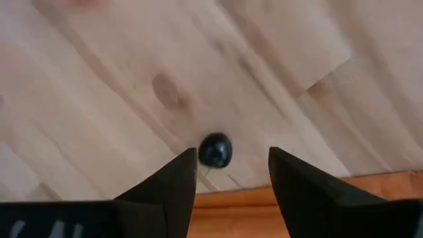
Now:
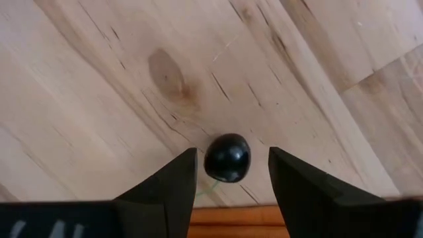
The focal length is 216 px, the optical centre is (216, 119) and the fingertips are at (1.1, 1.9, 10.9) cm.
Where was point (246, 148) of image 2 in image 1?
[228, 143]
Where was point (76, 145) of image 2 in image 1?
[100, 148]
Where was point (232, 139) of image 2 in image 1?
[217, 137]
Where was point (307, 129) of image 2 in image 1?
[273, 126]
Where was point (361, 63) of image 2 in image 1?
[307, 76]
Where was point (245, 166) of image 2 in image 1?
[229, 158]
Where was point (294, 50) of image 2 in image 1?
[258, 70]
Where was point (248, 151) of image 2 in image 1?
[230, 145]
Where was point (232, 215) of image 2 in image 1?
[223, 198]
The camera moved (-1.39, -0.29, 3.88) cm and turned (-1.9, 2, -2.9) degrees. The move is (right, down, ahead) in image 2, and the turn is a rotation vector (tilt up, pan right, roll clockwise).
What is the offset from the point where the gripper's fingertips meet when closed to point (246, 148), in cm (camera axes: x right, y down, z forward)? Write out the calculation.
Match in image 1: (228, 143)
Lens distortion: small
With the camera's turn undone = (228, 143) rotated by (1.9, -2, 2.9) degrees = (219, 136)
Parallax in x = 219 - 246 = -27 px
Pixels from centre = 219 - 216 = 3 px
Depth = (focal length * move right - pixels from centre * move ahead) / parallax = (216 * (-1.39) - 3 * 3.88) / (-27) = (-300.24 - 11.64) / (-27) = -311.88 / (-27) = 11.6 cm
Right of the camera = (x - centre x) * depth / focal length = (246 - 216) * 11.6 / 216 = 1.6 cm
Down from the camera = (y - centre y) * depth / focal length = (148 - 119) * 11.6 / 216 = 1.6 cm
Offset = (right, down, depth) - fingertips = (1.6, 1.6, 11.6) - (1.1, 1.9, 10.9) = (0.5, -0.3, 0.7) cm
Between the fingers? maybe
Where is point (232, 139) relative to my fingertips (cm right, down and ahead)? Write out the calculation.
Match in image 1: (217, 137)
Lens distortion: small
With the camera's turn undone = (217, 137) rotated by (1.9, -2, 2.9) degrees = (209, 130)
Parallax in x = 209 - 232 = -23 px
Pixels from centre = 209 - 216 = -7 px
Depth = (focal length * move right - pixels from centre * move ahead) / parallax = (216 * (-1.39) - (-7) * 3.88) / (-23) = (-300.24 - (-27.16)) / (-23) = -273.08 / (-23) = 11.9 cm
Right of the camera = (x - centre x) * depth / focal length = (232 - 216) * 11.9 / 216 = 0.9 cm
Down from the camera = (y - centre y) * depth / focal length = (139 - 119) * 11.9 / 216 = 1.1 cm
Offset = (right, down, depth) - fingertips = (0.9, 1.1, 11.9) - (1.1, 1.9, 10.9) = (-0.2, -0.8, 1.0) cm
Between the fingers? maybe
